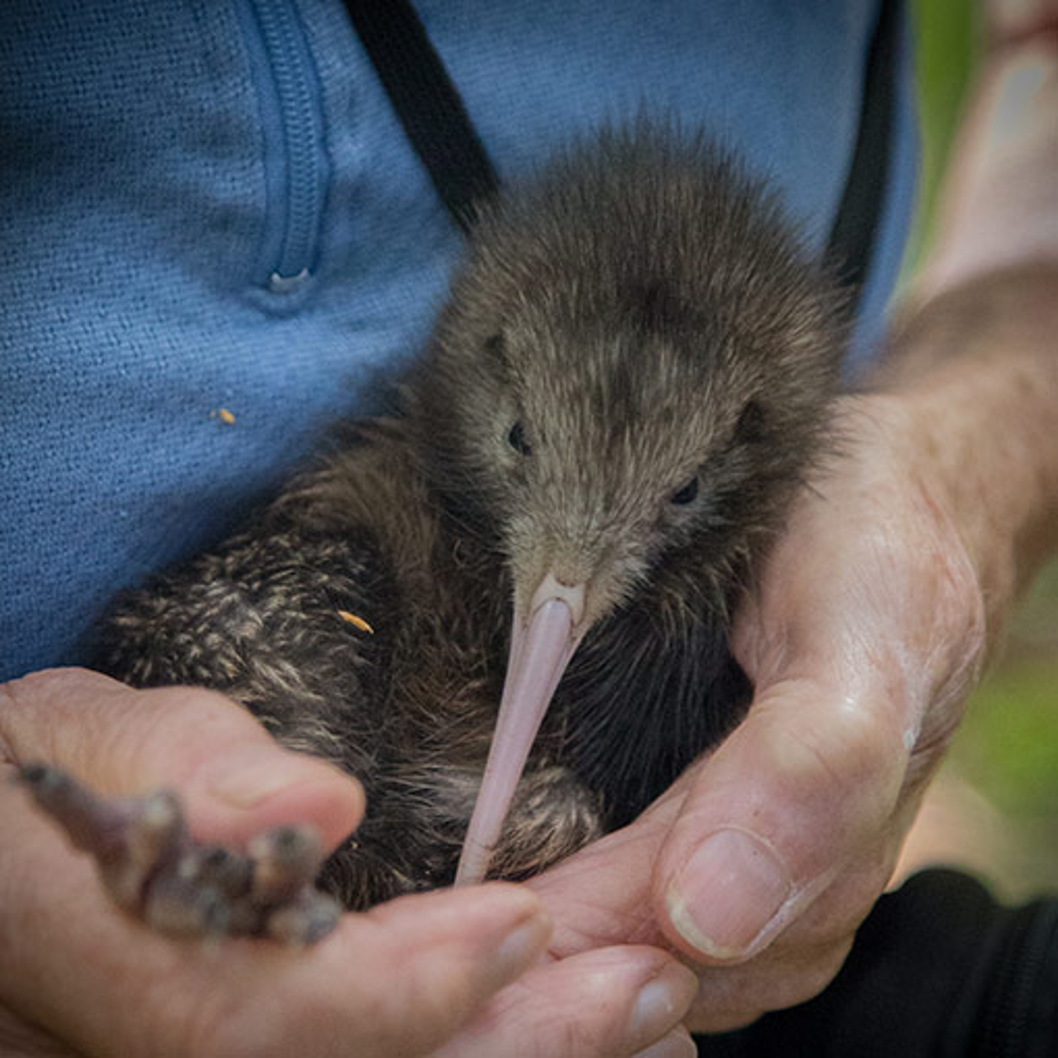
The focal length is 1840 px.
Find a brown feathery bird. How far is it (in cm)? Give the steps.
Position in the image: (532, 521)
Edges: (326, 882), (768, 191)
Apparent size = √((768 - 326)² + (882 - 191)²) = 820 px
Physical size ≈ 12.5 cm
Distance = focal length × physical size / apparent size = 1840 × 12.5 / 820 = 28.0 cm
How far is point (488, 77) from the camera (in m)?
0.299
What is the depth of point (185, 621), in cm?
26.7
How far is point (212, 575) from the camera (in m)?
0.277
